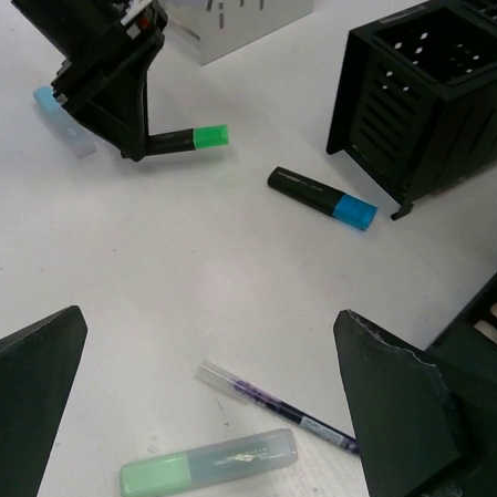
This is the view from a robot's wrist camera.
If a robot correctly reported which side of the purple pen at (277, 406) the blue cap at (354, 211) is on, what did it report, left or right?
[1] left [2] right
[2]
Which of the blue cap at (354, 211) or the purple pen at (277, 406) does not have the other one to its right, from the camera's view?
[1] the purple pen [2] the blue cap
[2]
